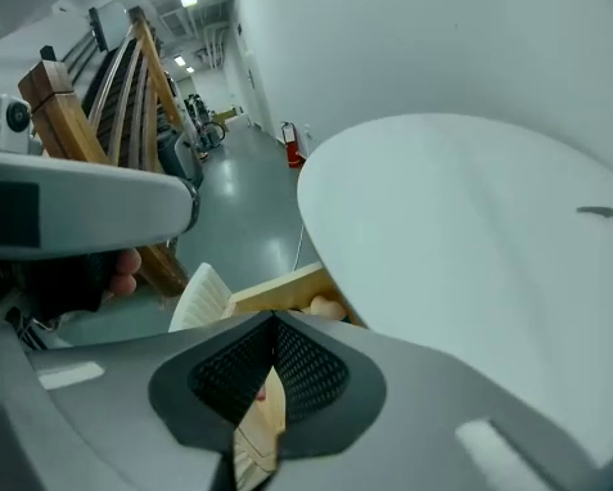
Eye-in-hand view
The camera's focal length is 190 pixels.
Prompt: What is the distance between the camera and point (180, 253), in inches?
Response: 51.3in.

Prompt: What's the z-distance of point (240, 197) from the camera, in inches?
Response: 66.4in.

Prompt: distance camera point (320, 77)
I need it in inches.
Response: 36.1in.

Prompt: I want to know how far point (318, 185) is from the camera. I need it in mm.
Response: 200mm.

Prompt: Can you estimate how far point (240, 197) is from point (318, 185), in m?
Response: 1.654m.

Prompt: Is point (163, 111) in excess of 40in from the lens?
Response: Yep.

